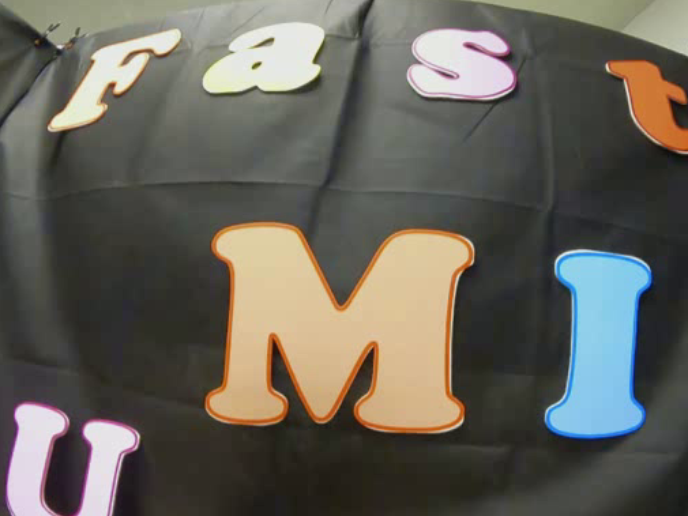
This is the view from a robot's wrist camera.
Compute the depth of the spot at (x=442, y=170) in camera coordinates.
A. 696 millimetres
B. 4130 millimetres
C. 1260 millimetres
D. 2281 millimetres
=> A
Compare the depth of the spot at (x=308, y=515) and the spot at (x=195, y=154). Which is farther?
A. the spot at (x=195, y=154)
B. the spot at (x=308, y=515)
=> A
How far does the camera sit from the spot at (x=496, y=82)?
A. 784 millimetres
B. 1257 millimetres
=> A
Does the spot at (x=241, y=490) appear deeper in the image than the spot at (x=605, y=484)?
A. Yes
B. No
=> A
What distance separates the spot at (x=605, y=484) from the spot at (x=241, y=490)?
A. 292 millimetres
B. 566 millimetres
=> B
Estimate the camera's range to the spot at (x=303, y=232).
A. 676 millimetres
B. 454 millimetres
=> A
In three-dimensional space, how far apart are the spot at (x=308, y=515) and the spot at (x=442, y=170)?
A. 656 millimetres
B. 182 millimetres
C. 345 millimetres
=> A
